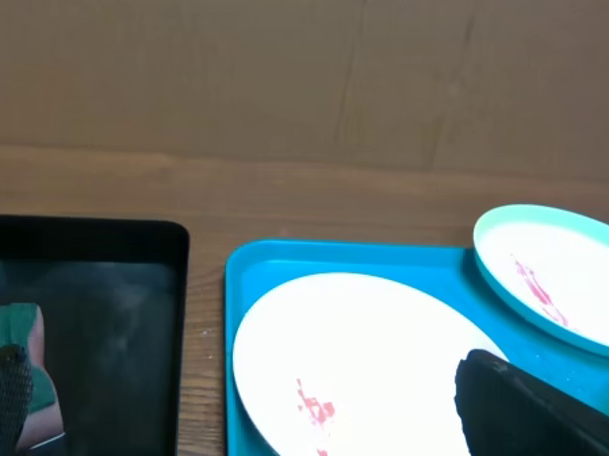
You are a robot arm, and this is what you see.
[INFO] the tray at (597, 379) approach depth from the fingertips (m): 0.16
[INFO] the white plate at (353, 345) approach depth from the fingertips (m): 0.17
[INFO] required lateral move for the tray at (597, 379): right
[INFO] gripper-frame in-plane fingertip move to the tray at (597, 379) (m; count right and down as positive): [0.25, 0.17]
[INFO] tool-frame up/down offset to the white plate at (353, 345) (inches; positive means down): 6
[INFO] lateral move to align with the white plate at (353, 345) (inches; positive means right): 3
